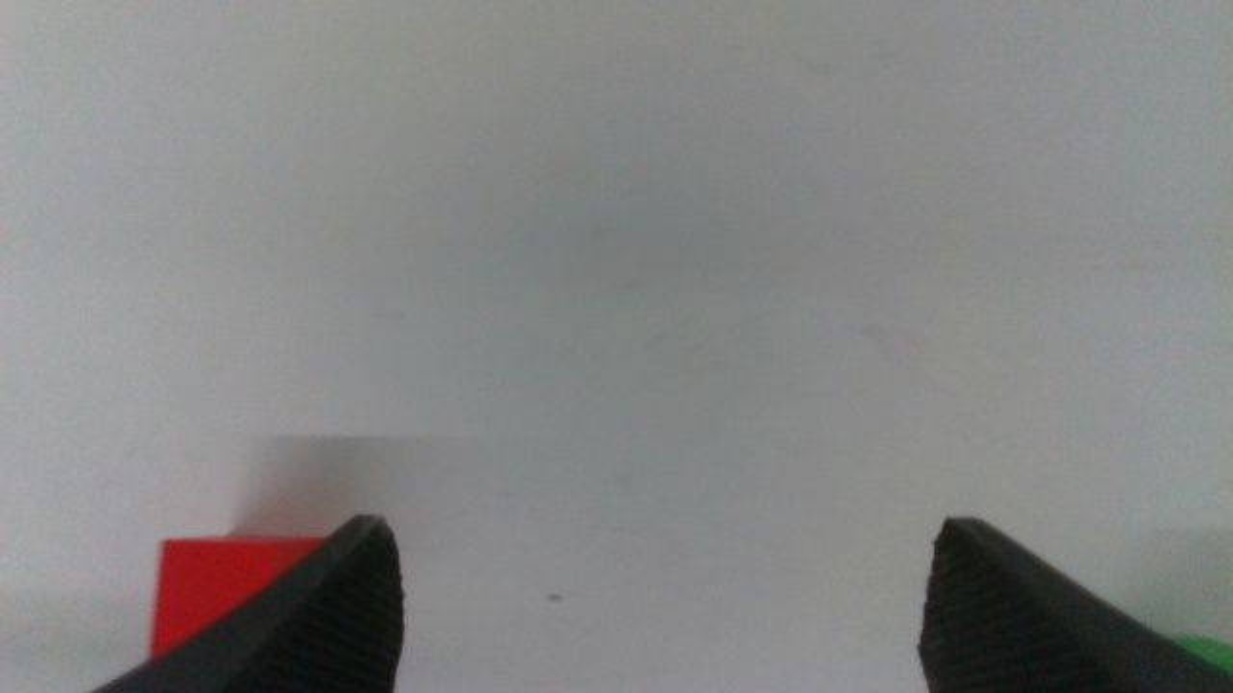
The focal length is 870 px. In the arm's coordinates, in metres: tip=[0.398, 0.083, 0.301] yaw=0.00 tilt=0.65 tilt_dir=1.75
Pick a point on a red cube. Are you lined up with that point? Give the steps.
Red cube: pixel (222, 586)
Going straight down, the gripper lands at: (717, 599)
Error right in the picture: about -0.193 m
Error up in the picture: about 0.005 m
Picture right, in the arm's axes = (cos(yaw), sin(yaw)) = (cos(0.00), sin(0.00)) = (1.000, 0.000)
Picture up, in the arm's axes = (-sin(yaw), cos(yaw)) = (0.000, 1.000)
Move = error right * picture right + error up * picture up = -0.193 * (1.000, 0.000) + 0.005 * (0.000, 1.000) = (-0.193, 0.005) m
Target = tip + move = (0.398, 0.083) + (-0.193, 0.005) = (0.205, 0.088) m
Distance to move = sqrt((-0.193)^2 + 0.005^2) = 0.193 m
Lined up (within 0.02 m)? 0.193 >= 0.02, so no
